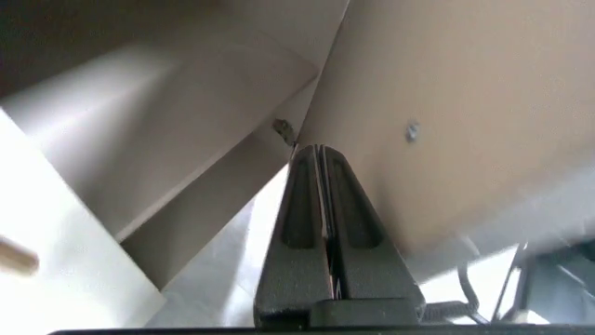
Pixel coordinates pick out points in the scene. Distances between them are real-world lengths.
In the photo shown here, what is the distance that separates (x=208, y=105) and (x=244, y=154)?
0.982 ft

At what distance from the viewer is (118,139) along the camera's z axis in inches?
13.89

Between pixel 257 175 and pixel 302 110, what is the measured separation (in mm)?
212

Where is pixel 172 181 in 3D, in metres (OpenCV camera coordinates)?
(-0.139, 0.011, 0.339)

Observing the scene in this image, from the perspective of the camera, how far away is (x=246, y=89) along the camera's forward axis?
434mm

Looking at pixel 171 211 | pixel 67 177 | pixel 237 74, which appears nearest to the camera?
pixel 67 177

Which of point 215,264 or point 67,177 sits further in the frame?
point 215,264

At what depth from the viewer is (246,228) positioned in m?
0.755

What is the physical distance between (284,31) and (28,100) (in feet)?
1.114

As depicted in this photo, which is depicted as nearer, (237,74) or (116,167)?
(116,167)

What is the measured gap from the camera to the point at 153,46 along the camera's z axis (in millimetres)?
435

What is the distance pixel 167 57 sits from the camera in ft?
1.412

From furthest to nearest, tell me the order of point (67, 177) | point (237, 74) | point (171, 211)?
point (171, 211)
point (237, 74)
point (67, 177)

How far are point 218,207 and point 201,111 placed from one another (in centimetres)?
27.9

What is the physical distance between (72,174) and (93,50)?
0.193m

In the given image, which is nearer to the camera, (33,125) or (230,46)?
(33,125)

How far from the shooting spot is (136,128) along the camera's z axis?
0.364 meters

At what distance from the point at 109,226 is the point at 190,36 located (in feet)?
1.010

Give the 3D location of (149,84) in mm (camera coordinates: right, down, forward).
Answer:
(-196, -117, 400)

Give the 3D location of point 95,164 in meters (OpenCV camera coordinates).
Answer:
(-0.221, -0.009, 0.331)

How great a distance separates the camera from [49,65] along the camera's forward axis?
38.0cm

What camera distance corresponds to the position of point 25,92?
13.95 inches

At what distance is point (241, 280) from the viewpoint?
2.279ft
